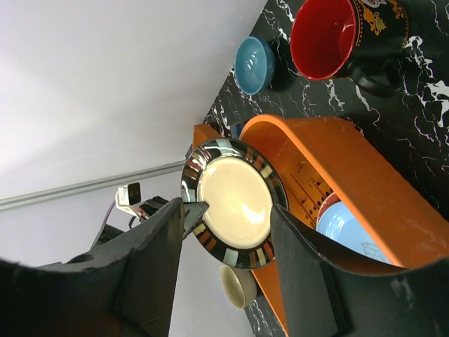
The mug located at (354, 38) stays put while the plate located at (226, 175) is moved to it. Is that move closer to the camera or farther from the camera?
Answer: Closer
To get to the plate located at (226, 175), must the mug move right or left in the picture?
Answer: Left
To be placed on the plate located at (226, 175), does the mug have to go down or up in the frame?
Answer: Down
